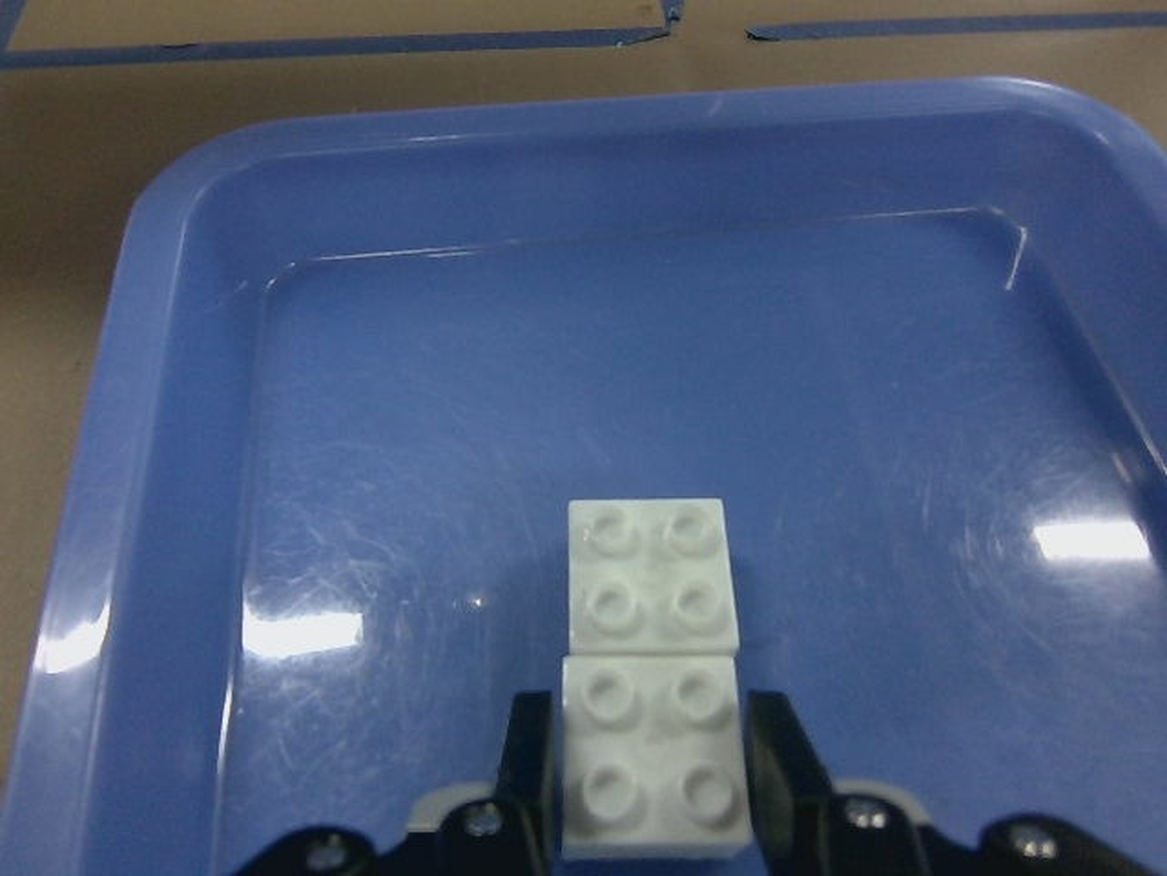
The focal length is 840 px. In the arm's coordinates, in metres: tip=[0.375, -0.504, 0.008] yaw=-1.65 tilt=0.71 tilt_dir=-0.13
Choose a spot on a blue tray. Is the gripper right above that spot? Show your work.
Blue tray: at (367, 365)
Where the gripper would land: (651, 749)
Offset right in the image ≈ -0.068 m
Offset up in the image ≈ 0.098 m
Image right, in the arm's axes = (cos(yaw), sin(yaw)) = (cos(-1.65), sin(-1.65)) = (-0.079, -0.997)
Image up, in the arm's axes = (-sin(yaw), cos(yaw)) = (0.997, -0.079)
Move = offset right · image right + offset up · image up = -0.068 · (-0.079, -0.997) + 0.098 · (0.997, -0.079) = (0.103, 0.060) m
Goal = tip + move = (0.375, -0.504) + (0.103, 0.060) = (0.478, -0.444) m
Length of the move = √(0.103² + 0.060²) = 0.119 m
Lined up (within 0.02 m)? 0.119 ≥ 0.02, so no
